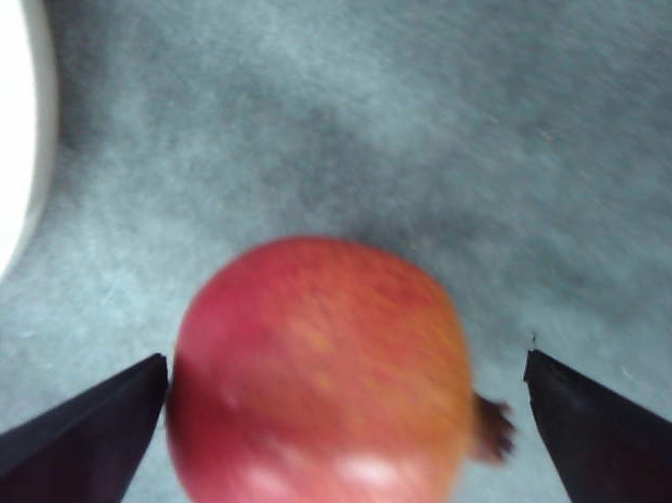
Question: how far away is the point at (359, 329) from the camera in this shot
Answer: Around 101 mm.

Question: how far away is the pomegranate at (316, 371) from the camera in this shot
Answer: Around 97 mm.

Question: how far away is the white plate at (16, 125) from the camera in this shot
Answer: Around 151 mm.

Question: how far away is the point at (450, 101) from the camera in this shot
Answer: Around 135 mm.

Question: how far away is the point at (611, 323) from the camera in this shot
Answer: Around 143 mm.

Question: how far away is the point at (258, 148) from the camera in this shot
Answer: Around 151 mm.

